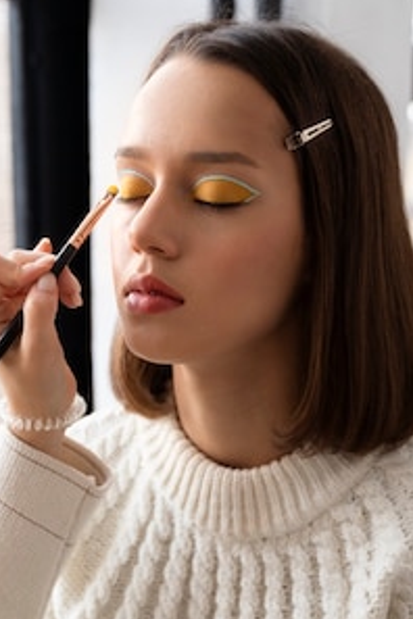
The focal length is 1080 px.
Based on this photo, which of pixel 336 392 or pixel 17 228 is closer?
pixel 336 392

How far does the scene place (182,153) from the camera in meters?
0.79

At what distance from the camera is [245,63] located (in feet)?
2.64

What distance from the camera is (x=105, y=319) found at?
4.63 feet

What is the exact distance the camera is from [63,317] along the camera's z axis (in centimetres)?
139

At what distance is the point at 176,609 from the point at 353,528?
16 cm

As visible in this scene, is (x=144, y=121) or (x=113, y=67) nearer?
(x=144, y=121)

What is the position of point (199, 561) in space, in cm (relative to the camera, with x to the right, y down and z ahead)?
(-1, 20, 85)

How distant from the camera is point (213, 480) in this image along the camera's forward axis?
0.85 metres

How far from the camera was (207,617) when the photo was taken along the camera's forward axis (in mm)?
848

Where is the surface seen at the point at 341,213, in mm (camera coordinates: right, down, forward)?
(99, -70, 819)

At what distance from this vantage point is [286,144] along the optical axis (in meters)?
0.79

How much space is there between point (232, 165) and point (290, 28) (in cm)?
13

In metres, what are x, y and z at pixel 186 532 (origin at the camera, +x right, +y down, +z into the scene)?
(-0.02, 0.18, 0.86)

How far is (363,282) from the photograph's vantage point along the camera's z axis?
32.2 inches

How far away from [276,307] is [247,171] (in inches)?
4.1

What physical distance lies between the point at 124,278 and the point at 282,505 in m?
0.21

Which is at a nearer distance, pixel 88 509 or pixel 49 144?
pixel 88 509

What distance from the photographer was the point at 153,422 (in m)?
0.93

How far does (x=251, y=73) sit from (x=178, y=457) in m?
0.30

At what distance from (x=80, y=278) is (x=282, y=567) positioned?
2.24 ft
